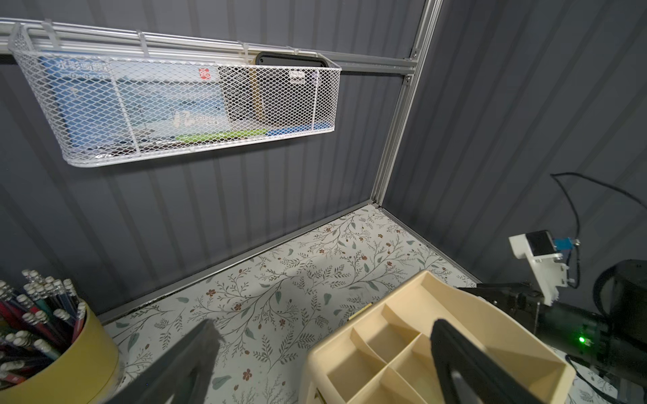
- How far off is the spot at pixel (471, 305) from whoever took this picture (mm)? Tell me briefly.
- The range from the camera to the spot at pixel (471, 305) is 274mm.
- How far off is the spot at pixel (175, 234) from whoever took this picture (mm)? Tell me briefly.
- The range from the camera to the spot at pixel (175, 234) is 482mm.
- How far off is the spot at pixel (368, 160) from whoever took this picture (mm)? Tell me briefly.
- The range from the camera to the spot at pixel (368, 160) is 788mm.
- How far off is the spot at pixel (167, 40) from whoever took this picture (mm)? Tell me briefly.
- The range from the camera to the spot at pixel (167, 40) is 315mm.
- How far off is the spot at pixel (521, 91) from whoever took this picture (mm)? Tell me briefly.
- The range from the camera to the spot at pixel (521, 91) is 521mm.
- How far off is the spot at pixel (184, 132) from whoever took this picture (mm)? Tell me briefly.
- The range from the camera to the spot at pixel (184, 132) is 327mm.
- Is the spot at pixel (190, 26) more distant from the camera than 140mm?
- Yes
